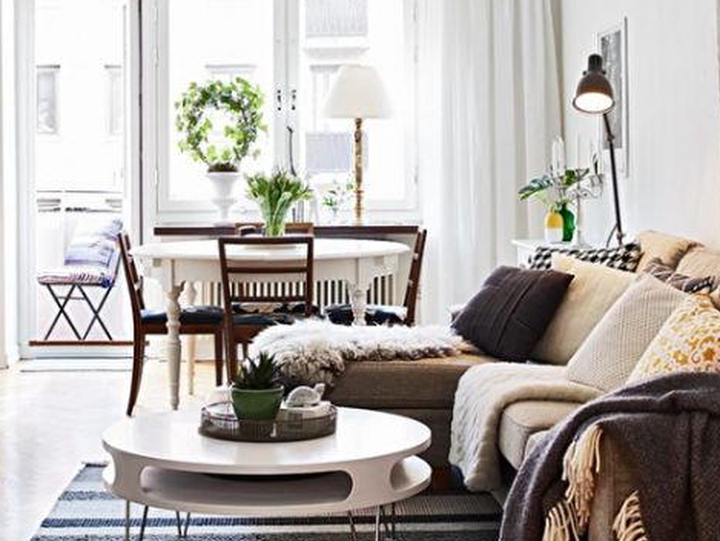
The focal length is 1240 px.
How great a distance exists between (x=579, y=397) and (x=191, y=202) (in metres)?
4.16

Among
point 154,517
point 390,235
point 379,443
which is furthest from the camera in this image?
point 390,235

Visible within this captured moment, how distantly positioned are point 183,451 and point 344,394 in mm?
1188

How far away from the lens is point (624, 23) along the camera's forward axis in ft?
18.4

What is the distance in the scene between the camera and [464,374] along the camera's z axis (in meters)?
4.17

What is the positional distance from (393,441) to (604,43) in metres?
3.32

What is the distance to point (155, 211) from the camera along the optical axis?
7.28 metres

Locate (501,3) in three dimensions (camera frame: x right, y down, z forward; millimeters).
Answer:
(782, -1475, 6836)

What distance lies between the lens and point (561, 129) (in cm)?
687

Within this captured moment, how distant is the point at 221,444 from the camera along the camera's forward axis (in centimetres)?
318

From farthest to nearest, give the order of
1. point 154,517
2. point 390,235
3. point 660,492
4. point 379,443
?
point 390,235 → point 154,517 → point 379,443 → point 660,492

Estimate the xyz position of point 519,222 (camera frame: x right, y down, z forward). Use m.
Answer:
(0.89, -0.27, 6.92)

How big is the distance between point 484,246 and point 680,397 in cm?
432

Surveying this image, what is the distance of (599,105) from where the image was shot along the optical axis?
4.91 metres

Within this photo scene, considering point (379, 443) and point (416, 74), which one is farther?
point (416, 74)

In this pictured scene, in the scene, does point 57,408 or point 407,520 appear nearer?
point 407,520

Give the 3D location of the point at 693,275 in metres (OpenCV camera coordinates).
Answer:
(1.08, 0.02, 4.07)

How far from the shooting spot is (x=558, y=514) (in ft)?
8.95

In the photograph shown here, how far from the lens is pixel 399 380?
4.23 m

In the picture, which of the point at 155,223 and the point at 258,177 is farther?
the point at 155,223

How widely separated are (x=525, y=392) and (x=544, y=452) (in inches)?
30.2

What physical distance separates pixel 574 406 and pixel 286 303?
8.15 feet

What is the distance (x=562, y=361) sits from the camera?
172 inches
